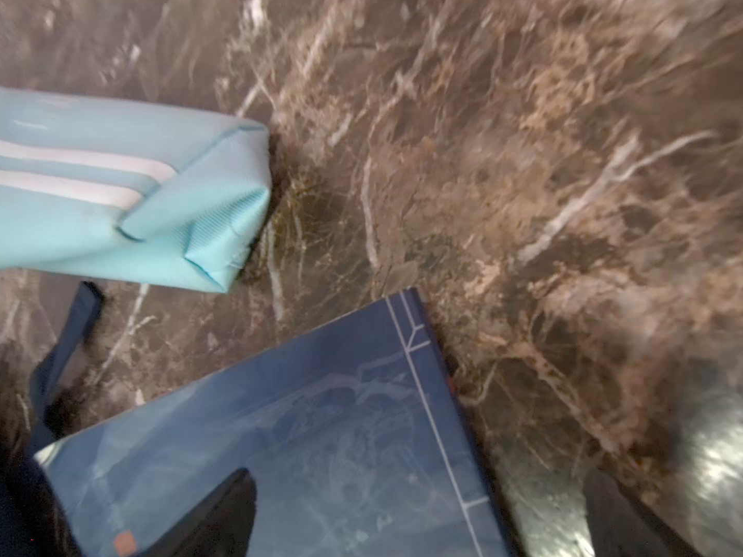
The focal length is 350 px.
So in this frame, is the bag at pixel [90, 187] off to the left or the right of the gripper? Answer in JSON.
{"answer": "left"}
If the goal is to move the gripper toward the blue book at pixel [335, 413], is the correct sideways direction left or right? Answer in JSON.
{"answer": "left"}
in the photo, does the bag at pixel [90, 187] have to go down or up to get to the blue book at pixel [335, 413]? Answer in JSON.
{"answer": "down"}
